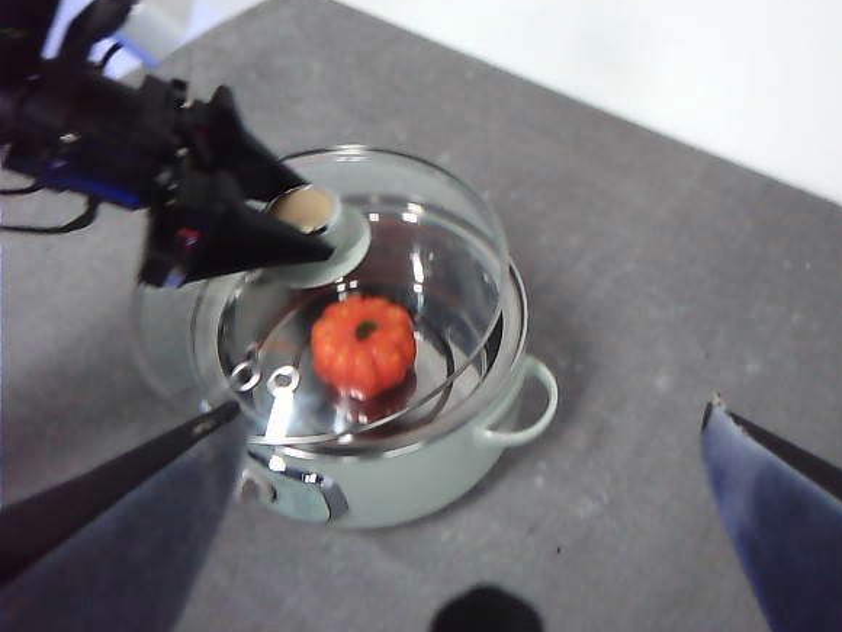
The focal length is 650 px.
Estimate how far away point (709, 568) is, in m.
0.495
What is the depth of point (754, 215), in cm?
73.7
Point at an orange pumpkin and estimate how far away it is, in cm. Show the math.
Position in the image: (363, 342)
Edges: (362, 297), (362, 400)
Size in the image = 400 - 297 = 103 px
True size ≈ 7.9 cm
Depth = focal length · true size / size in the image = 650 · 7.9 / 103 = 49.9 cm
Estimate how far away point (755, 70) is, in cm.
70.8
